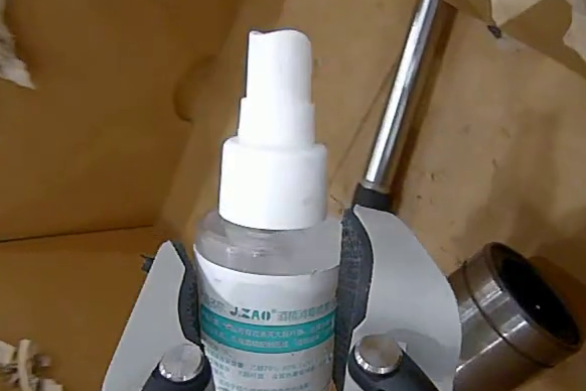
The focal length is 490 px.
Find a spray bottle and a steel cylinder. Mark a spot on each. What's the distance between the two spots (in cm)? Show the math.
Spray bottle: at (273, 192), depth ≈ 10.8 cm
Steel cylinder: at (514, 318), depth ≈ 16.9 cm
Difference in the image plane ≈ 8.8 cm
Depth difference = 16.9 − 10.8 = 6.1 cm
Straight-line distance = √(difference in the image plane² + depth difference²) = √(8.8² + 6.1²) = 10.7 cm
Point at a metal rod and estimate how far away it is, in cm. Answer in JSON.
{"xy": [402, 94], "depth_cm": 22.8}
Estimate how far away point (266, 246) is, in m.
0.109
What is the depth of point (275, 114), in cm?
10.6
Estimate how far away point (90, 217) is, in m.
0.313
